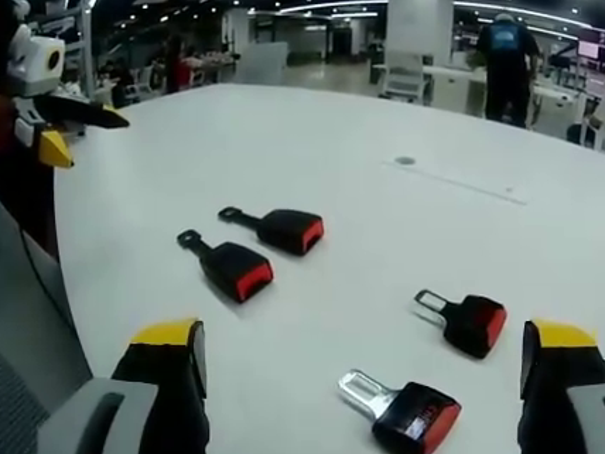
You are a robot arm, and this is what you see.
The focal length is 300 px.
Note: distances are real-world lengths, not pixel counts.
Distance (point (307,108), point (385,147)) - 51.0 cm
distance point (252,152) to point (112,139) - 66.7 cm
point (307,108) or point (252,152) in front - point (252,152)
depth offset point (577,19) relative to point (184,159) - 189.4 cm
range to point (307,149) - 68.1 cm
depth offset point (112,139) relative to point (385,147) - 24.6 cm
